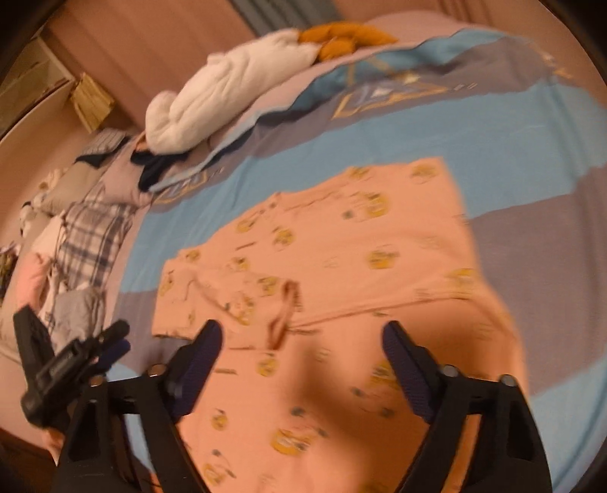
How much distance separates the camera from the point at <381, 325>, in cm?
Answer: 17.5 cm.
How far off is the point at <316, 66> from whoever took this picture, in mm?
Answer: 409 mm.
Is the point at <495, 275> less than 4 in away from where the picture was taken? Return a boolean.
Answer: False
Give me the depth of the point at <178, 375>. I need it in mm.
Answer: 67 mm.
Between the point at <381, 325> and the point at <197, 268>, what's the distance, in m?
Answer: 0.280 m.
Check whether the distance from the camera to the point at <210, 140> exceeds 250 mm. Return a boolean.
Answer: True
